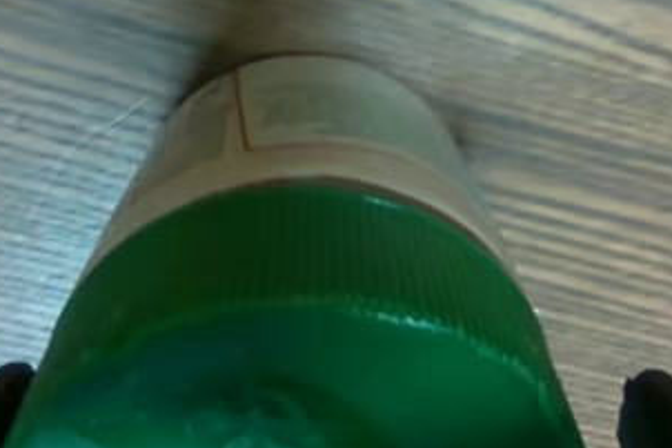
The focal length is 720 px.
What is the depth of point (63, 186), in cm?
15.2
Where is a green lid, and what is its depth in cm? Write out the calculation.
Location: (299, 391)
Opposite edges: (43, 363), (550, 363)
Size in pixels = 550 - 43 = 507 px
Physical size ≈ 5.3 cm
Distance from the camera = focal length × physical size / size in pixels = 720 × 5.3 / 507 = 7.5 cm
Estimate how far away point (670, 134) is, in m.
0.155
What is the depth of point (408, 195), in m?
0.092
